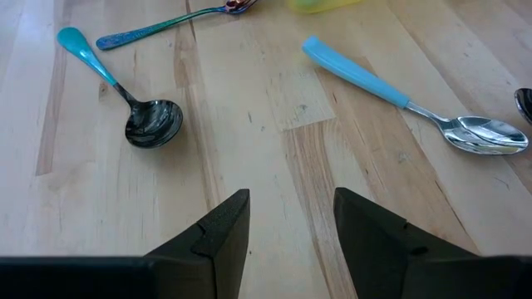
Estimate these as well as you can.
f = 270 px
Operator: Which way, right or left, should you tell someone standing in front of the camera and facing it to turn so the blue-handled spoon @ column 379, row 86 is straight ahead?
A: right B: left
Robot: B
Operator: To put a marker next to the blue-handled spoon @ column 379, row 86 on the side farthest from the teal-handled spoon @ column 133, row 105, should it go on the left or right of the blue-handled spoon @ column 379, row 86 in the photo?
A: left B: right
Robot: B
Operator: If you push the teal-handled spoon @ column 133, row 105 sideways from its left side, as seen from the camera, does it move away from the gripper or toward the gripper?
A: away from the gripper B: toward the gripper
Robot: B
